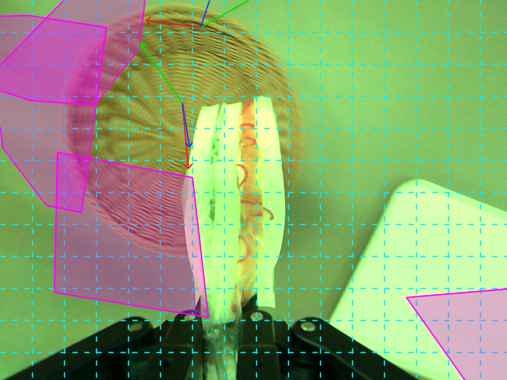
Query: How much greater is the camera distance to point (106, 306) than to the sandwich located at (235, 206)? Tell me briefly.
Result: The gap is 33.7 cm.
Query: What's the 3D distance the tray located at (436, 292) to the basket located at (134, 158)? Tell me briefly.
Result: About 45.9 cm, straight-line.
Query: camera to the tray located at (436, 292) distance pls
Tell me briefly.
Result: About 43.2 cm from the camera.
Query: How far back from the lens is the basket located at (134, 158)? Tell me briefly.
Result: Maybe 41.2 cm.
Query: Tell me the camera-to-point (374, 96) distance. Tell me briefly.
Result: It's 38.2 cm away.
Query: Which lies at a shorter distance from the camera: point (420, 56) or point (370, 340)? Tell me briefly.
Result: Closer: point (420, 56)
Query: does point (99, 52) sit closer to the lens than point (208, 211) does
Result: nope
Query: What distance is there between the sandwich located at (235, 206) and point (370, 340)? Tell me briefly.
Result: They're about 42.0 cm apart.
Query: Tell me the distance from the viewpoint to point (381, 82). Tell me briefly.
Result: Close to 37.8 cm.
